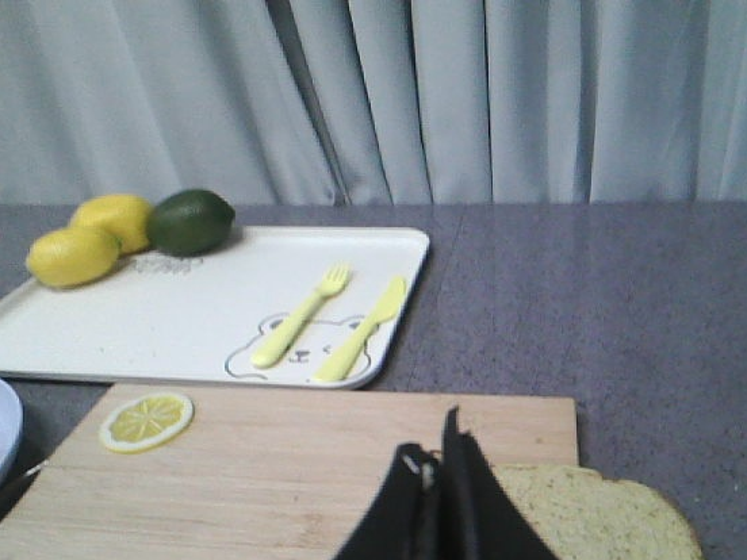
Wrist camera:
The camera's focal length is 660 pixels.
(1) At what distance from the camera does the tray at pixel column 167, row 318 appear?
Options: 324 mm | 592 mm
Solution: 592 mm
(2) Not the length, the width: how wide is the green fruit at pixel column 191, row 222?
Options: 54 mm | 87 mm
Solution: 87 mm
(3) Using depth, how far is the bread at pixel column 615, row 530 from the green fruit at pixel column 191, row 222?
Options: 62 mm | 506 mm | 125 mm | 251 mm
Solution: 506 mm
(4) Who is nearer to the camera, the green fruit at pixel column 191, row 222 or the bread?
Options: the green fruit | the bread
Solution: the bread
